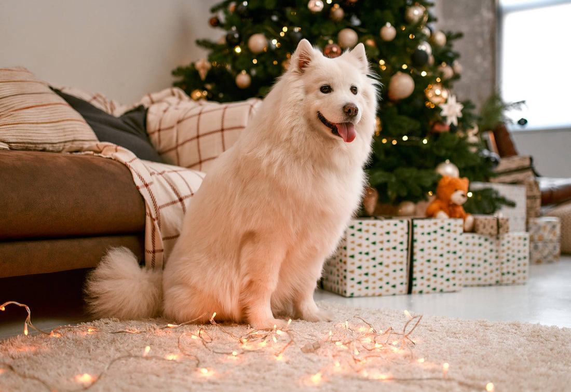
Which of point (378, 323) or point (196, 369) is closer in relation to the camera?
point (196, 369)

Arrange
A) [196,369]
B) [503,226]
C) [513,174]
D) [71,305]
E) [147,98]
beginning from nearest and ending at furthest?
[196,369] < [71,305] < [503,226] < [147,98] < [513,174]

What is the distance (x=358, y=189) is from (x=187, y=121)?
130 centimetres

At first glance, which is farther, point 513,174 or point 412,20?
point 513,174

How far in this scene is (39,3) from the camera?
8.57 ft

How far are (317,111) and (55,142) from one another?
115 centimetres

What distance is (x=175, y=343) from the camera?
123 cm

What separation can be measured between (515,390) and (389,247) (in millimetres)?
1245

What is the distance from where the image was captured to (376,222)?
7.00ft

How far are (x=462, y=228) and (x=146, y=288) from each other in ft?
5.67

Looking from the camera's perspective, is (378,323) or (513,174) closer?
(378,323)

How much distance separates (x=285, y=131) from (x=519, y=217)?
108 inches

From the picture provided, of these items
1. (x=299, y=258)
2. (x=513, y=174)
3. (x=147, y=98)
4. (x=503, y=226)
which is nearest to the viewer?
(x=299, y=258)

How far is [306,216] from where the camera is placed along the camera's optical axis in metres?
1.40

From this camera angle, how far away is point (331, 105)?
136cm

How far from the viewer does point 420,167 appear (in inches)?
112

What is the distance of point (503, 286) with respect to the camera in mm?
2420

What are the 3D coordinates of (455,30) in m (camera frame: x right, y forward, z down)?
(2.41, 5.75, -2.35)

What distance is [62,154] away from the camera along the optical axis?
5.30ft

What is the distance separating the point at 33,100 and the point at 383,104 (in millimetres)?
2018

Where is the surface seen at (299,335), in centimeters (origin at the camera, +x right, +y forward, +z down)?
(5, 134, 46)

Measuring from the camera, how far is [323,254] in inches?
60.2

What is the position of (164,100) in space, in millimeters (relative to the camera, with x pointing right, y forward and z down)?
(-854, 2855, -669)
